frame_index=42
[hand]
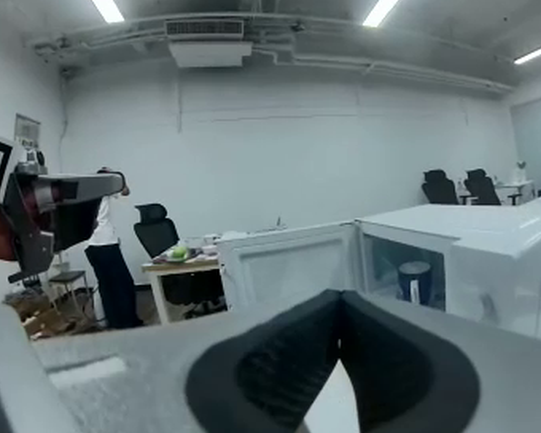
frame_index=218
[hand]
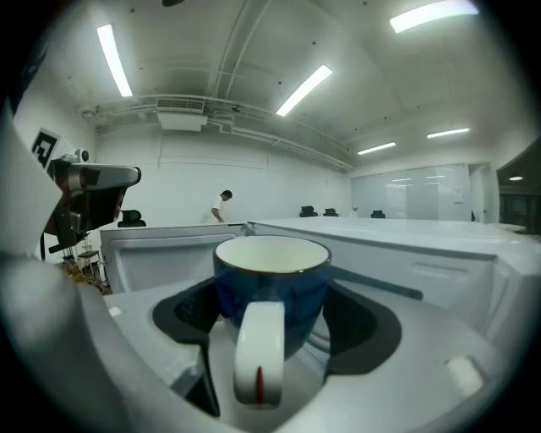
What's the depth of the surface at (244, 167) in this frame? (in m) 3.13
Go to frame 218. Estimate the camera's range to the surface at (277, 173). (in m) 3.59
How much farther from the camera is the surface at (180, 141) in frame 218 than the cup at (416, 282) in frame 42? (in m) 1.87
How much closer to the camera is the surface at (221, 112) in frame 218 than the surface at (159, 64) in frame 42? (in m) 0.94
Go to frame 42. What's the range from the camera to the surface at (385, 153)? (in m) 3.48
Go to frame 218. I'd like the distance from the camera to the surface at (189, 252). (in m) 0.25
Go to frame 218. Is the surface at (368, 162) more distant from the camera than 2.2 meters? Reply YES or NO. YES
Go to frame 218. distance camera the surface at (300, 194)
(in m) 4.00
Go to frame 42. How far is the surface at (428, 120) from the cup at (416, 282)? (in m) 4.34
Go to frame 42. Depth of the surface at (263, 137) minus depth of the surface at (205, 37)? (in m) 0.90
